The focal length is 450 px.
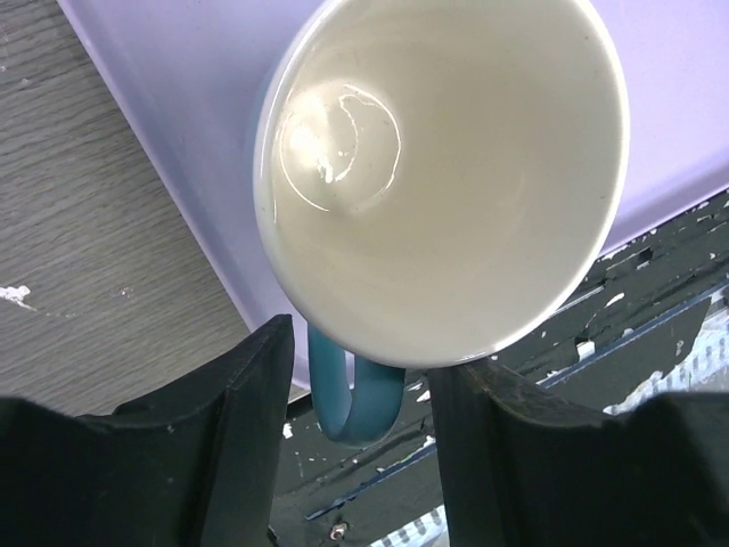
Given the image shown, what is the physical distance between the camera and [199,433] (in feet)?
0.211

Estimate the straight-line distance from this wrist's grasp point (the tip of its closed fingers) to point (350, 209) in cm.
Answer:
4.2

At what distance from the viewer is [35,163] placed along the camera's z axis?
0.154 m

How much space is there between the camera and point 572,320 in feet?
0.823

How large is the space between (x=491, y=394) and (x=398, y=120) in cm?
10.1

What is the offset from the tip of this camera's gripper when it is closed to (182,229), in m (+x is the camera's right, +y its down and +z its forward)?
(-0.070, -0.035, 0.026)

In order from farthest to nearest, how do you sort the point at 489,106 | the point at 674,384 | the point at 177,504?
1. the point at 674,384
2. the point at 489,106
3. the point at 177,504

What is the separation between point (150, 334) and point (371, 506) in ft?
0.501

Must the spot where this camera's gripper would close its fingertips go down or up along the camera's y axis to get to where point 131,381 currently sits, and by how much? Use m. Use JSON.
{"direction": "down", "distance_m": 0.028}

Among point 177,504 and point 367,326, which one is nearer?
point 177,504

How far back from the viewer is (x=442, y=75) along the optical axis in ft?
0.396

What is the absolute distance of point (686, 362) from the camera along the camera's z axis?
0.289 m

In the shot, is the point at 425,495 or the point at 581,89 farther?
the point at 425,495

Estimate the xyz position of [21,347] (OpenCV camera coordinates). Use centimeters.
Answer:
(-13.3, 2.8, 17.1)

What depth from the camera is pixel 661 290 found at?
0.263 m

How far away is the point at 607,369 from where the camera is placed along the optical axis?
10.54 inches

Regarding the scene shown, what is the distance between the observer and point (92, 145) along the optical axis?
0.517 feet

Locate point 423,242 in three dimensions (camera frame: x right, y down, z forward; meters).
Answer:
(0.017, -0.010, 0.131)

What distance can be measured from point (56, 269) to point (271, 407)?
11.3 cm

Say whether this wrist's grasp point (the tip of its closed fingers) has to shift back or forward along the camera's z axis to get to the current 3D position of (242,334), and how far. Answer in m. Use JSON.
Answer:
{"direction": "forward", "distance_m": 0.047}

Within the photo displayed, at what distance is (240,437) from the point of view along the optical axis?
85 millimetres

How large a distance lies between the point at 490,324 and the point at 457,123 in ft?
0.200

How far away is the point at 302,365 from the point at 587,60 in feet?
0.522

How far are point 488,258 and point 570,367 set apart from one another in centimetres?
18.0

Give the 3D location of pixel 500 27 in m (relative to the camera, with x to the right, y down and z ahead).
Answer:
(0.029, -0.054, 0.096)

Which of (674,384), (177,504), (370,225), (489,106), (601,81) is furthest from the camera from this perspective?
(674,384)

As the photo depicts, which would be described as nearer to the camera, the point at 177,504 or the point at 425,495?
the point at 177,504
